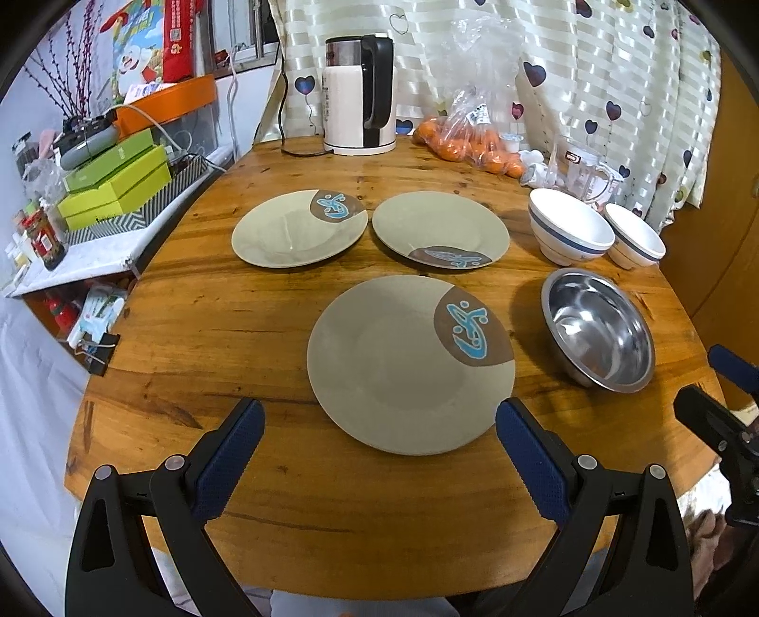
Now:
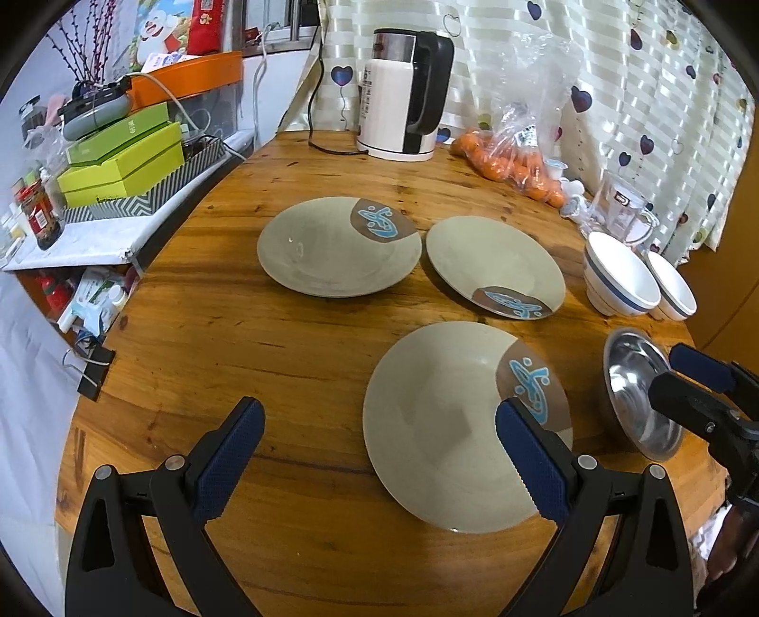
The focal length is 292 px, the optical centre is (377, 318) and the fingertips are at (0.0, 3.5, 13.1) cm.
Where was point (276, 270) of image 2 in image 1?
[247, 255]
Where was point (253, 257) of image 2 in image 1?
[229, 248]
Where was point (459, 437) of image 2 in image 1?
[398, 371]
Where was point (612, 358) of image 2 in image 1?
[557, 297]
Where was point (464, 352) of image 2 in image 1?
[402, 301]
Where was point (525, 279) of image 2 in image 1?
[470, 239]
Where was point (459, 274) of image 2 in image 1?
[402, 239]
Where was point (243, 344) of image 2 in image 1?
[220, 313]
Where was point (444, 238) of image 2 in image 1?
[389, 211]
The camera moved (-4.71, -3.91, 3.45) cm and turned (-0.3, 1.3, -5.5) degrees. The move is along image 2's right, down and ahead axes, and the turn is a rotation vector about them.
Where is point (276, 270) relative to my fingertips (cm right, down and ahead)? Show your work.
In image 1: (247, 255)
Lens distortion: too large to triangulate
Estimated depth ~ 22.8 cm
Right of the camera ~ -8.3 cm
Down from the camera ~ -3.9 cm
From the fingertips = (right, down, depth) - fingertips = (-8.3, -3.9, 22.8) - (0.0, 3.5, 13.1) = (-8.3, -7.4, 9.7) cm
Would the fingertips close on that exact spot? no
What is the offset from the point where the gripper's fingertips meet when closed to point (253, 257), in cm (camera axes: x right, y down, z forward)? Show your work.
In image 1: (229, 248)
Lens distortion: too large to triangulate
Estimated depth ~ 26.0 cm
Right of the camera ~ -12.0 cm
Down from the camera ~ -5.8 cm
From the fingertips = (right, down, depth) - fingertips = (-12.0, -5.8, 26.0) - (0.0, 3.5, 13.1) = (-12.0, -9.3, 12.9) cm
Would the fingertips close on that exact spot? no
